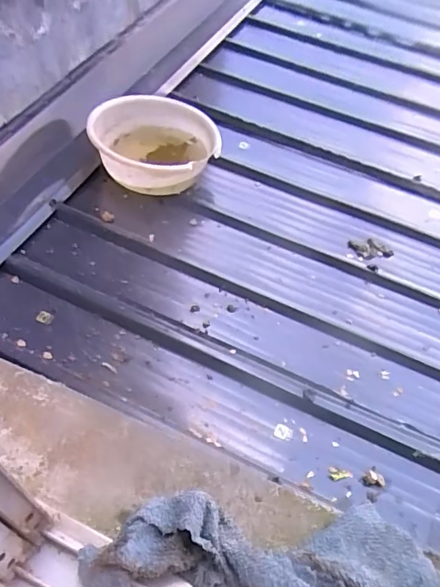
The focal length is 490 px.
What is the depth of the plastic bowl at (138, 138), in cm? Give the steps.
Edge pixels: (88, 138), (221, 138)
Real size ~ 37.0 cm
Size in pixels = 221 - 88 = 133 px
Distance = focal length * real size / size in pixels = 490 * 37.0 / 133 = 136.3 cm
